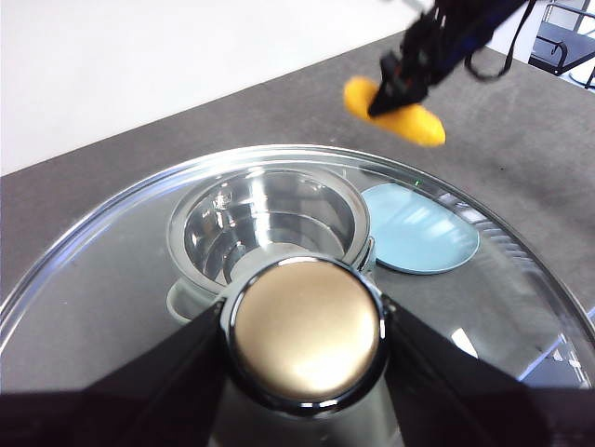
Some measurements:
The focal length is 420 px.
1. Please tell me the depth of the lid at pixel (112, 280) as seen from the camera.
approximately 60.4 cm
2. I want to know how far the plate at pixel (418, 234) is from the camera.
approximately 64.0 cm
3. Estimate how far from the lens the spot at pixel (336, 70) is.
approximately 101.8 cm
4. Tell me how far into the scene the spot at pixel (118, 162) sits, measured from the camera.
approximately 79.2 cm
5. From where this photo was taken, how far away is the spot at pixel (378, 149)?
approximately 79.8 cm
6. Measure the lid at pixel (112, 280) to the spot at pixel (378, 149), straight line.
approximately 50.8 cm
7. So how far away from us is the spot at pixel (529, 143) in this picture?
approximately 79.4 cm
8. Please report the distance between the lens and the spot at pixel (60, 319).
approximately 56.3 cm
